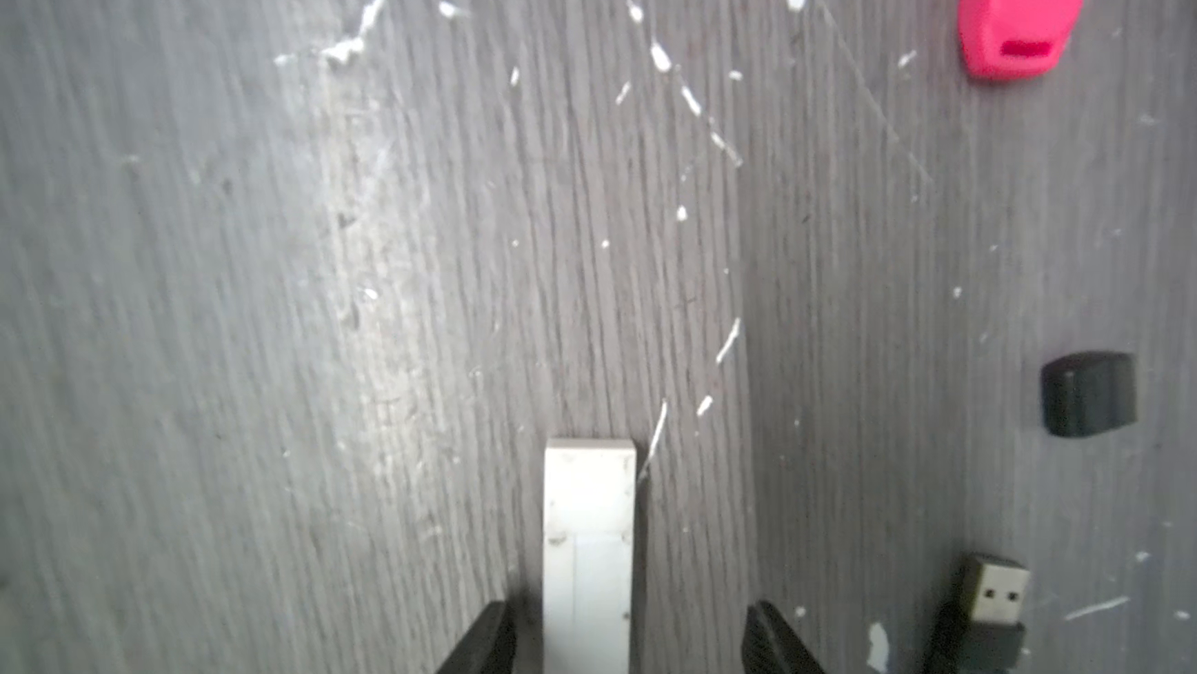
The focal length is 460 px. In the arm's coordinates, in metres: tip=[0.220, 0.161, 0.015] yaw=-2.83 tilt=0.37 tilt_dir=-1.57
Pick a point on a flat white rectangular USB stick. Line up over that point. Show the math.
Flat white rectangular USB stick: pixel (589, 514)
Spot straight below the gripper: (638, 609)
Offset right in the picture ≈ -0.010 m
Offset up in the picture ≈ 0.023 m
Picture right, in the arm's axes = (cos(yaw), sin(yaw)) = (cos(-2.83), sin(-2.83)) = (-0.952, -0.307)
Picture up, in the arm's axes = (-sin(yaw), cos(yaw)) = (0.307, -0.952)
Move = offset right × picture right + offset up × picture up = -0.010 × (-0.952, -0.307) + 0.023 × (0.307, -0.952) = (0.017, -0.019) m
Target = tip + move = (0.220, 0.161) + (0.017, -0.019) = (0.237, 0.142) m
Distance to move = √(0.017² + (-0.019)²) = 0.025 m
Lined up to begin with (within 0.02 m)? 0.025 ≥ 0.02, so no
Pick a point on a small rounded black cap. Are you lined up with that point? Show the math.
Small rounded black cap: pixel (1088, 392)
Spot straight below the gripper: (638, 609)
Offset right in the picture ≈ 0.094 m
Offset up in the picture ≈ 0.044 m
Picture right, in the arm's axes = (cos(yaw), sin(yaw)) = (cos(-2.83), sin(-2.83)) = (-0.952, -0.307)
Picture up, in the arm's axes = (-sin(yaw), cos(yaw)) = (0.307, -0.952)
Move = offset right × picture right + offset up × picture up = 0.094 × (-0.952, -0.307) + 0.044 × (0.307, -0.952) = (-0.076, -0.071) m
Target = tip + move = (0.220, 0.161) + (-0.076, -0.071) = (0.144, 0.090) m
Distance to move = √((-0.076)² + (-0.071)²) = 0.104 m
Lined up (within 0.02 m)? 0.104 ≥ 0.02, so no
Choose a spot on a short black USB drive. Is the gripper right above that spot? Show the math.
Short black USB drive: pixel (975, 648)
Spot straight below the gripper: (638, 609)
Offset right in the picture ≈ 0.075 m
Offset up in the picture ≈ -0.009 m
Picture right, in the arm's axes = (cos(yaw), sin(yaw)) = (cos(-2.83), sin(-2.83)) = (-0.952, -0.307)
Picture up, in the arm's axes = (-sin(yaw), cos(yaw)) = (0.307, -0.952)
Move = offset right × picture right + offset up × picture up = 0.075 × (-0.952, -0.307) + (-0.009) × (0.307, -0.952) = (-0.074, -0.014) m
Target = tip + move = (0.220, 0.161) + (-0.074, -0.014) = (0.146, 0.147) m
Distance to move = √((-0.074)² + (-0.014)²) = 0.075 m
Lined up (within 0.02 m)? 0.075 ≥ 0.02, so no
